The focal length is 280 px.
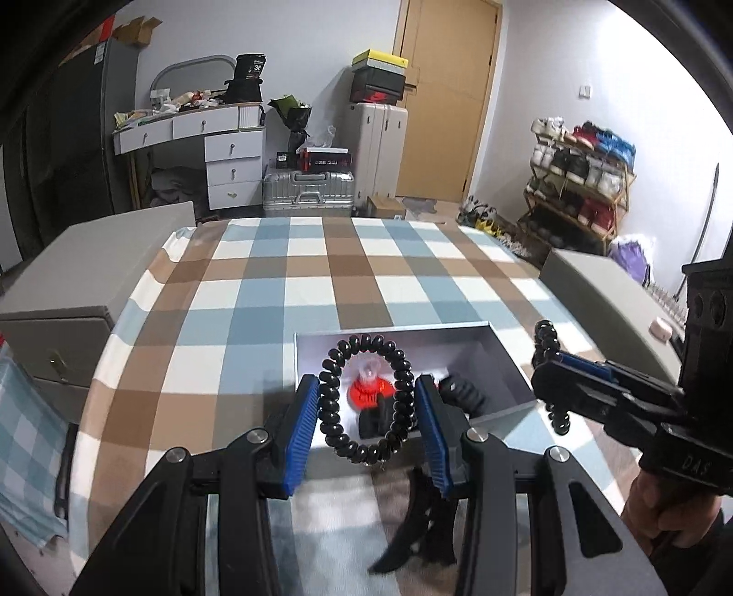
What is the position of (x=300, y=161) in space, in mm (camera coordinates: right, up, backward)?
(-342, 783, -1277)

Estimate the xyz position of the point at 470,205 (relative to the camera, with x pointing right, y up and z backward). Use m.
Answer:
(0.827, 0.865, -2.043)

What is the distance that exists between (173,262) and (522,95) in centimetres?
247.6

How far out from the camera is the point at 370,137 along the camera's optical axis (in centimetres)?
138.4

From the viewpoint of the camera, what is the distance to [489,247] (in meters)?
0.568

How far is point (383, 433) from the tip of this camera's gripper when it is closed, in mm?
89

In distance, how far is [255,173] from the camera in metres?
1.390

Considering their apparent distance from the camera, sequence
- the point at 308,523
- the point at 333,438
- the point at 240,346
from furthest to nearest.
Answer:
the point at 240,346
the point at 308,523
the point at 333,438

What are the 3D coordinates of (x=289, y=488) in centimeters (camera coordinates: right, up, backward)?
(-2.1, -4.7, -6.4)

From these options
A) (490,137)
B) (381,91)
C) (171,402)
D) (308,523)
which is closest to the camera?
(308,523)

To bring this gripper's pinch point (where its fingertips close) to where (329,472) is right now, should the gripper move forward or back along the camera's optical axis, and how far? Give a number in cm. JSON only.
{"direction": "forward", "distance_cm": 5.0}

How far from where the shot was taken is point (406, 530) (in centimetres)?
15.3

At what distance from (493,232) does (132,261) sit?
1789 millimetres

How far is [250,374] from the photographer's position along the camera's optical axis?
0.823 feet

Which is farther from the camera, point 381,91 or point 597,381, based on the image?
point 381,91

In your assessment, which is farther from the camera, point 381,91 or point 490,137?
point 490,137

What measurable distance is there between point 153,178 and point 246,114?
29.86 inches

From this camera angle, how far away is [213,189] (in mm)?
1362

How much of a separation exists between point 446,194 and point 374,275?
2.268 meters

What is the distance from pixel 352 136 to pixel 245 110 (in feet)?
2.213

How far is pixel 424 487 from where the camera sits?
0.180 metres

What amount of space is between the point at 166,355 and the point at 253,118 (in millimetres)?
1542

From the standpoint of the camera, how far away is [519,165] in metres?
1.728

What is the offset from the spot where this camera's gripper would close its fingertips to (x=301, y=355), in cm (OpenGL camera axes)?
(-5.5, 0.0, -9.8)

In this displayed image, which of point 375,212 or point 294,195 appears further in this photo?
point 375,212

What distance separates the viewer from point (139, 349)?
24.4cm

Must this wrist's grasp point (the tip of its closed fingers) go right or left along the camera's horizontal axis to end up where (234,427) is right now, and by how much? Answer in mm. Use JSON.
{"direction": "left", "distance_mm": 112}
